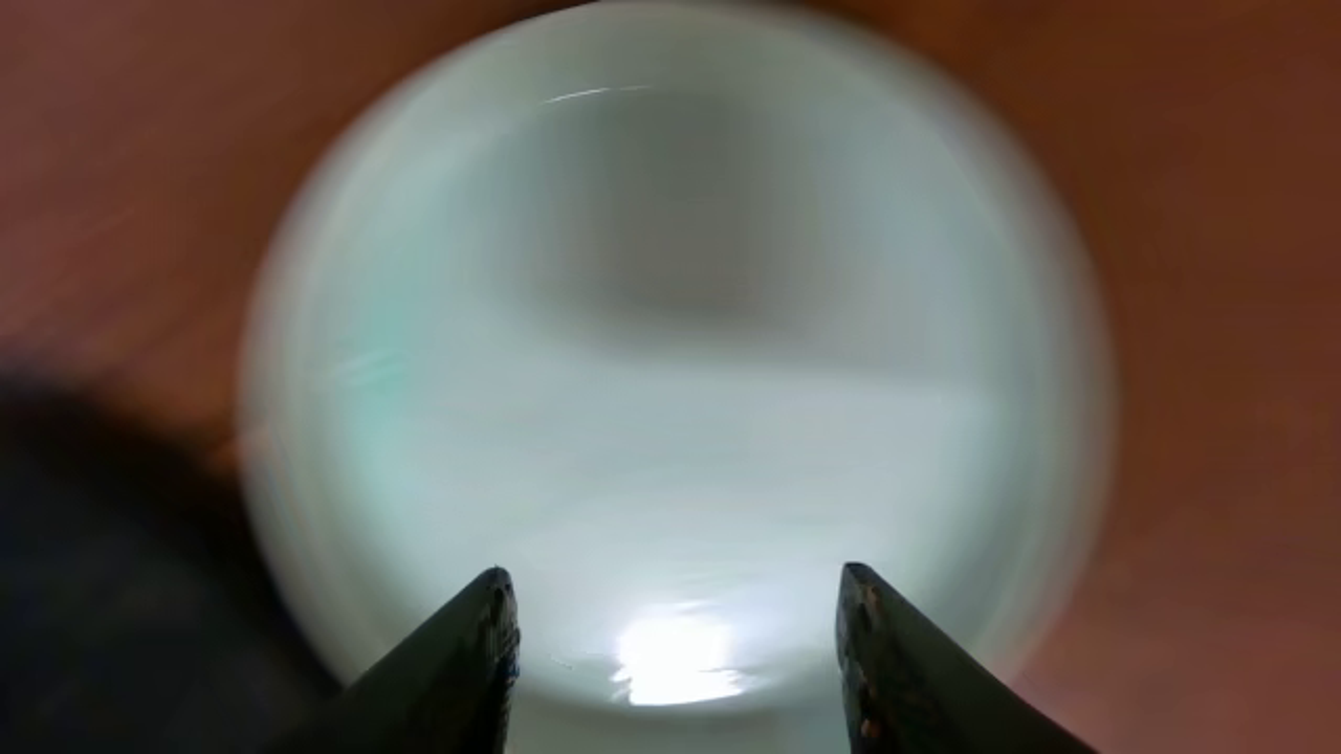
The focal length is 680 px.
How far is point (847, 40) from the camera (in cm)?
16.4
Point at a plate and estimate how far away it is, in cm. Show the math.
Location: (671, 359)
Edges: (246, 377), (1109, 377)
Span in the image = 1109 - 246 = 863 px
Physical span ≈ 23.1 cm
Depth = focal length × physical span / span in the image = 680 × 23.1 / 863 = 18.2 cm
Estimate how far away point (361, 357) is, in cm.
16.8
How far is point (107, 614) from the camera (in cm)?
20.0
